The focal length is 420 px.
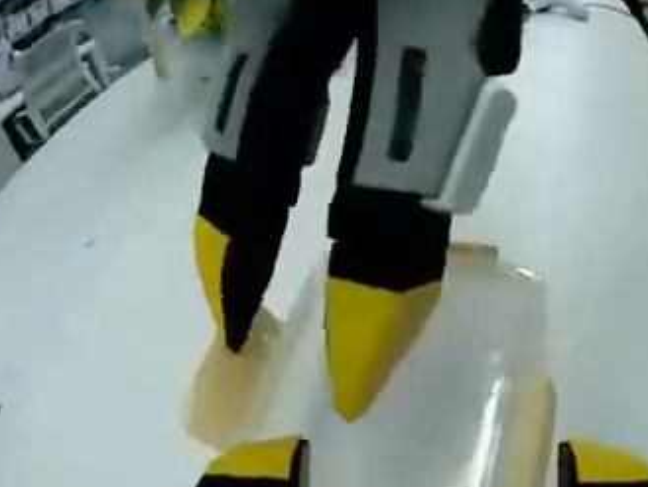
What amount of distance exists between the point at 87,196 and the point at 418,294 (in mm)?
553

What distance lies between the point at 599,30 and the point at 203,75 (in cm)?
68.5

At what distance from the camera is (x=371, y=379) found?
0.345 ft

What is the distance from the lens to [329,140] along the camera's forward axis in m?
0.414

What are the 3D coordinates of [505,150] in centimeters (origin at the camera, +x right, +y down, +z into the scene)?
(15.6, -8.3, 33.5)

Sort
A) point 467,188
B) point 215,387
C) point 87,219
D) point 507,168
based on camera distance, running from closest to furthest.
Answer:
point 467,188 → point 215,387 → point 507,168 → point 87,219

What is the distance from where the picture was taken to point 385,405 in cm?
21.2

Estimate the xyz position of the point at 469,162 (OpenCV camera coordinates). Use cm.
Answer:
(3.1, -1.8, 8.4)

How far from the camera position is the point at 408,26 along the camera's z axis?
0.279 ft

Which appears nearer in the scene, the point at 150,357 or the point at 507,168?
the point at 150,357

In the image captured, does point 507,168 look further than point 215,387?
Yes

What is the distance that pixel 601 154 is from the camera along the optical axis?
301mm

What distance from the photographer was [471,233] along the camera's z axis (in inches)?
11.03

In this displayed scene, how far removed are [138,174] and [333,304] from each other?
1.551 feet

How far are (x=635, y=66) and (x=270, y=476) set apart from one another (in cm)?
60.6

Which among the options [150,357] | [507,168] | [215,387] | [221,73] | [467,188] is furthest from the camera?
[507,168]

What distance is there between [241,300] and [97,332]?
0.255 metres

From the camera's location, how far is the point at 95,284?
368mm

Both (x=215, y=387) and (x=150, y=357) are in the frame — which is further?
(x=150, y=357)

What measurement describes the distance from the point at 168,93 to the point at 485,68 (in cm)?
74.1

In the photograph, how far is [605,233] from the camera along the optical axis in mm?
244

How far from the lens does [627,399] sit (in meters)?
0.167

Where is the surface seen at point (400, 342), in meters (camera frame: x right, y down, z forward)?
(0.019, 0.025, 0.103)
